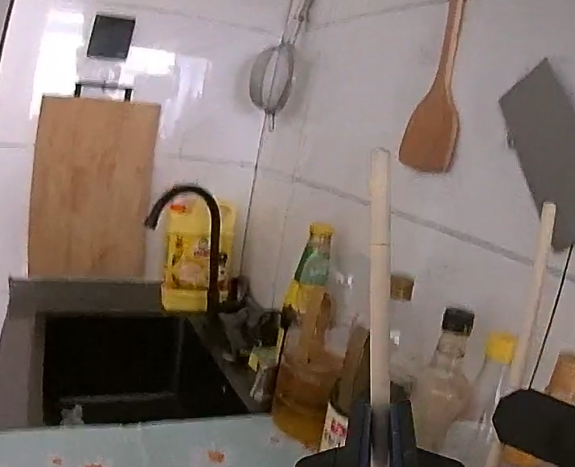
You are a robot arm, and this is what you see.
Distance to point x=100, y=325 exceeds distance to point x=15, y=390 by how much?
roughly 13 in
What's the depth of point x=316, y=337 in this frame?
roughly 24 in
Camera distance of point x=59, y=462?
roughly 19 in
